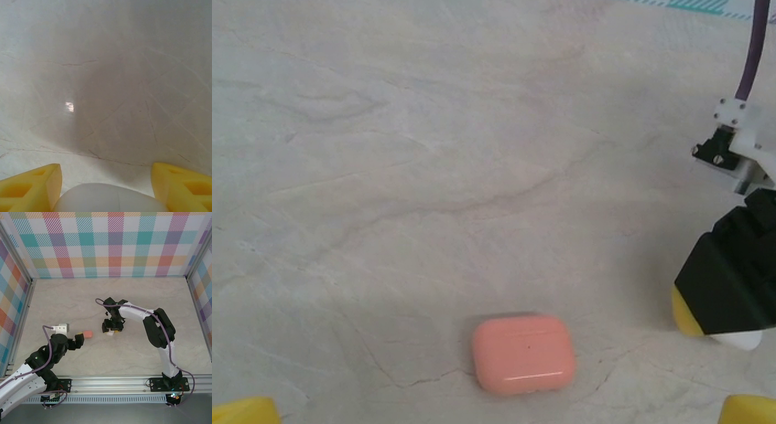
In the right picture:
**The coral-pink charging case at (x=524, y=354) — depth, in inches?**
approx. 9.7 in

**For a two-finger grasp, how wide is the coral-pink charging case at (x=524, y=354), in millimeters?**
approx. 59 mm

